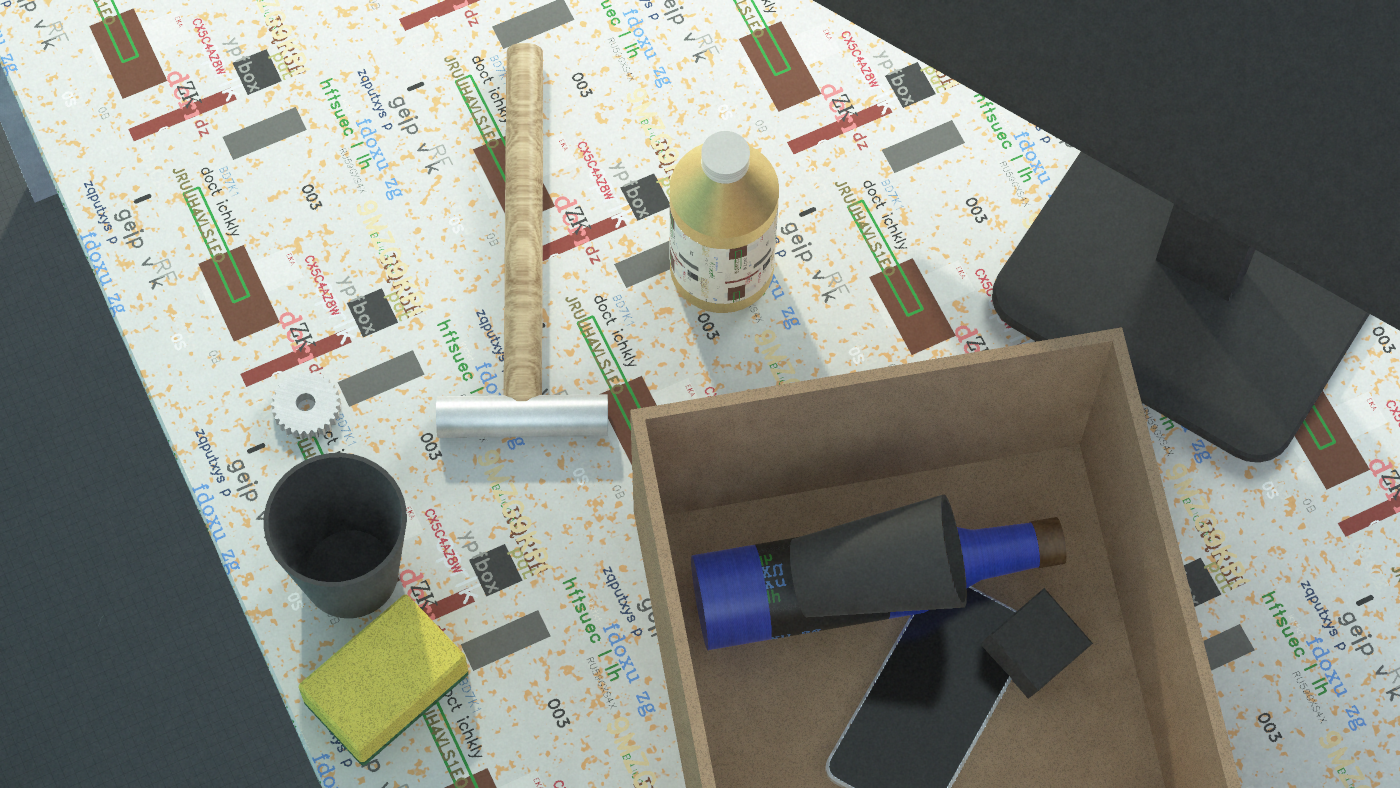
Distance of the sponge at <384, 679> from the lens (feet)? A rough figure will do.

6 ft.

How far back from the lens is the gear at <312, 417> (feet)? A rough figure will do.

7 ft.

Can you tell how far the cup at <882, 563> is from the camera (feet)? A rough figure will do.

6 ft.

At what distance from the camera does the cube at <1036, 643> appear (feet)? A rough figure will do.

6 ft.

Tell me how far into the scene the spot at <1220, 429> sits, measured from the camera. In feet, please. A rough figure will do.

7 ft.

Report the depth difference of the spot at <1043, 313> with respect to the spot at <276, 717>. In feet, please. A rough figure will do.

-3 ft.

